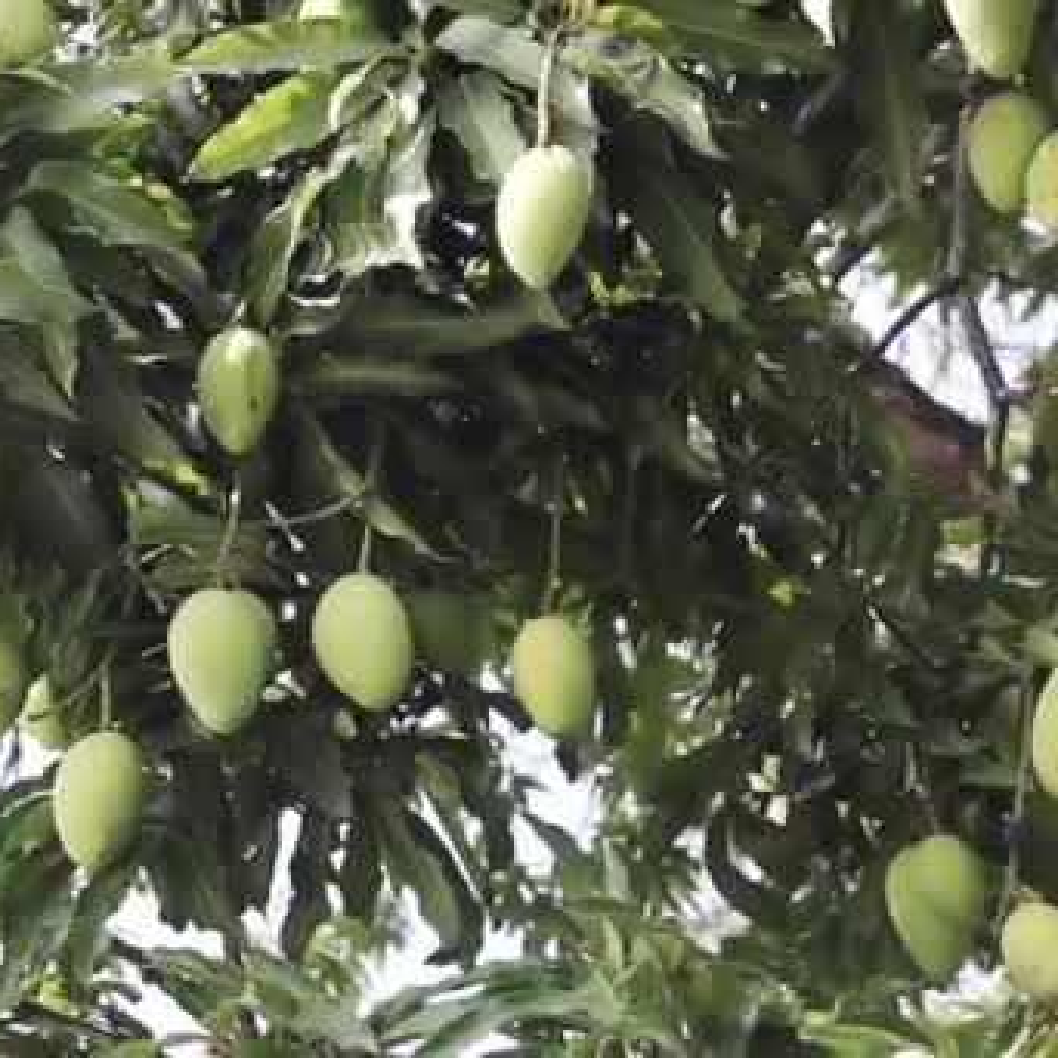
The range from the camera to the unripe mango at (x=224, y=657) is 3.03 m.
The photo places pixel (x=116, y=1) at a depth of 3.37 m.
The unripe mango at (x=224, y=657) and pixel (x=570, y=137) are 0.45 m apart.
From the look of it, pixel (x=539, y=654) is 3.19 m from the camera.
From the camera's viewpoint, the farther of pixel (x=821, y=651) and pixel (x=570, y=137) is pixel (x=821, y=651).
